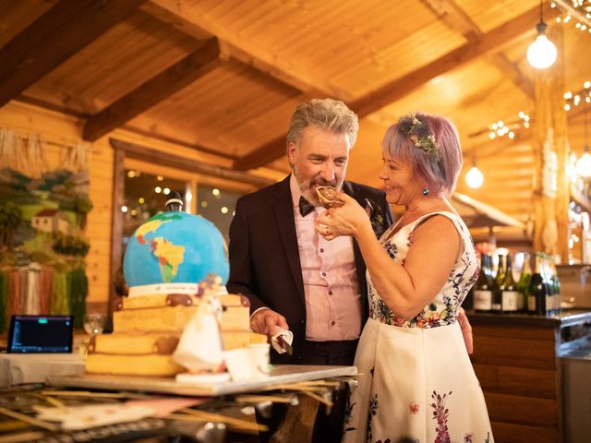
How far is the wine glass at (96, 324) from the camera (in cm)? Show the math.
Opposite edges: (94, 312), (94, 335)
Real size ≈ 14.9 cm
Size in the image = 335 − 312 = 23 px
Focal length ≈ 650 px
Distance = focal length × real size ÷ size in the image = 650 × 14.9 ÷ 23 = 421.1 cm
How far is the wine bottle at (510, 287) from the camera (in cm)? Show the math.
Opposite edges: (508, 254), (511, 312)
Real size ≈ 38.5 cm
Size in the image = √((511 − 508)² + (312 − 254)²) = 58 px
Distance = focal length × real size ÷ size in the image = 650 × 38.5 ÷ 58 = 431.5 cm
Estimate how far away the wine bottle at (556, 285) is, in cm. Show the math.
Opposite edges: (556, 265), (556, 311)
Real size ≈ 34.7 cm
Size in the image = 311 − 265 = 46 px
Distance = focal length × real size ÷ size in the image = 650 × 34.7 ÷ 46 = 490.3 cm
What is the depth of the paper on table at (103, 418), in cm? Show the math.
Opposite edges: (37, 418), (155, 412)
Real size ≈ 17.3 cm
Size in the image = √((155 − 37)² + (418 − 412)²) = 118 px
Distance = focal length × real size ÷ size in the image = 650 × 17.3 ÷ 118 = 95.3 cm
